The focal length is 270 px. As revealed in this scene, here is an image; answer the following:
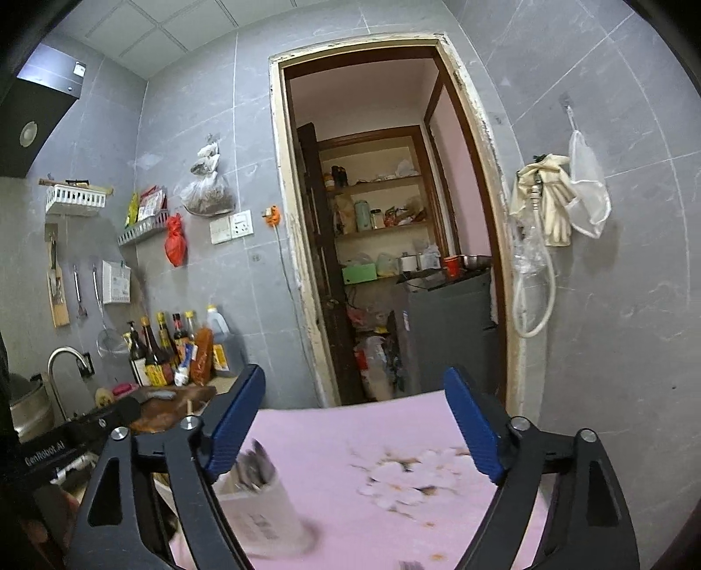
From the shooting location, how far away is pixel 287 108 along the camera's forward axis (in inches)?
32.73

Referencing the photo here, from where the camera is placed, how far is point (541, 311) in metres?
0.779

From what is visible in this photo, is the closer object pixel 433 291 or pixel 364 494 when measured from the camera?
pixel 364 494

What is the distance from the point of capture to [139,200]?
0.830 metres

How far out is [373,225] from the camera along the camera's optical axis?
2095 mm

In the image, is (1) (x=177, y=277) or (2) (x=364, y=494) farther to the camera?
(1) (x=177, y=277)

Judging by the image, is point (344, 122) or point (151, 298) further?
point (344, 122)

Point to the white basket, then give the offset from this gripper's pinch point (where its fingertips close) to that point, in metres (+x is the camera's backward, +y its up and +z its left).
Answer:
[267,513], offset (-0.063, -0.180, 0.085)

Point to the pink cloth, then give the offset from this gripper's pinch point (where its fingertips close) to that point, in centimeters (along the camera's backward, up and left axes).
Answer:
(333, 439), offset (-31.7, -22.8, 3.7)

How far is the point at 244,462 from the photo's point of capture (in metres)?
0.209

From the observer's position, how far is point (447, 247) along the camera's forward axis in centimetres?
196.7

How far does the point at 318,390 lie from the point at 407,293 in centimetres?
60.2

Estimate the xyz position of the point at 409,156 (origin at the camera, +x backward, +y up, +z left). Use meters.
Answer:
(-2.040, 1.184, -0.488)

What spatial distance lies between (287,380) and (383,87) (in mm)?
2066

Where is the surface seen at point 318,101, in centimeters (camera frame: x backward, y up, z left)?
(-168.5, 150.5, 26.2)

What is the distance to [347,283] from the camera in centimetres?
202.9

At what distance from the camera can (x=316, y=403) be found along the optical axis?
923mm

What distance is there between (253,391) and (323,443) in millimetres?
406

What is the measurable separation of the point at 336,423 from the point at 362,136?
2109mm
